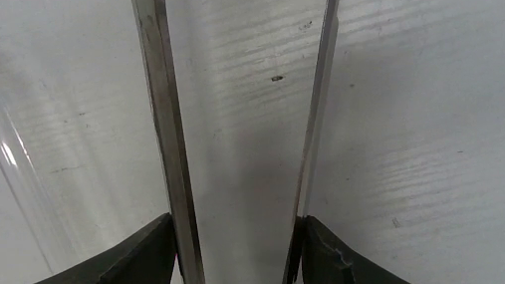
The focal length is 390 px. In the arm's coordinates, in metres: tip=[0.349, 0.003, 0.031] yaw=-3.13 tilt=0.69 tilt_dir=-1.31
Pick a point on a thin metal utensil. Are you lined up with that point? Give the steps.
Thin metal utensil: pixel (152, 17)
Where the gripper would land if lowered vertically: (248, 211)
Error right in the image ≈ -0.038 m
Error up in the image ≈ 0.079 m
Image right, in the arm's axes = (cos(yaw), sin(yaw)) = (cos(-3.13), sin(-3.13)) = (-1.000, -0.012)
Image up, in the arm's axes = (-sin(yaw), cos(yaw)) = (0.012, -1.000)
Move = error right × image right + error up × image up = -0.038 × (-1.000, -0.012) + 0.079 × (0.012, -1.000) = (0.039, -0.079) m
Target = tip + move = (0.349, 0.003) + (0.039, -0.079) = (0.388, -0.076) m
Distance to move = √(0.039² + (-0.079)²) = 0.088 m
Lined up (within 0.02 m)? 0.088 ≥ 0.02, so no
